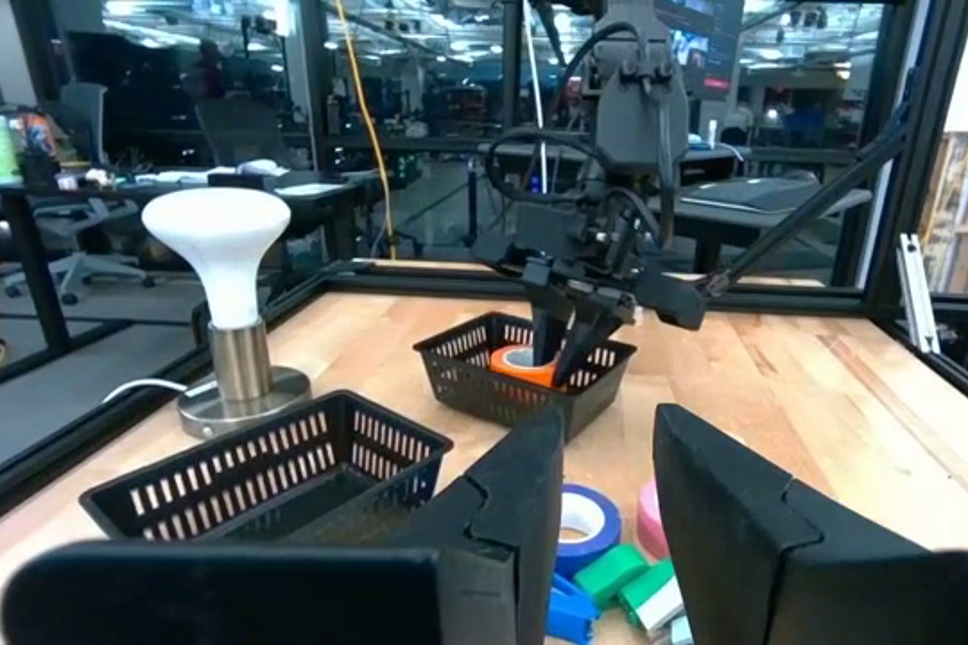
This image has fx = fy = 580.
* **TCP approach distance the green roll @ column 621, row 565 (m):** 0.145
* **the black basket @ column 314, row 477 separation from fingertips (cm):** 33.5
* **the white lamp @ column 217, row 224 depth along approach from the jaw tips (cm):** 30.0
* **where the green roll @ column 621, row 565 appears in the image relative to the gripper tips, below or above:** below
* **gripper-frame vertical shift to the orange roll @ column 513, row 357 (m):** down 0.133
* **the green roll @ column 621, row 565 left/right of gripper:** right
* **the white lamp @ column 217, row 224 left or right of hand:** left
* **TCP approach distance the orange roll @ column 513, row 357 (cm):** 35.4
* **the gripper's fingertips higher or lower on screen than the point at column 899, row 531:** higher
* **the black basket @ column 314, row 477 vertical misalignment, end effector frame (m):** down 0.170
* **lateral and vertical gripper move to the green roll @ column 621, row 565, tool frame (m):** right 0.025; down 0.163
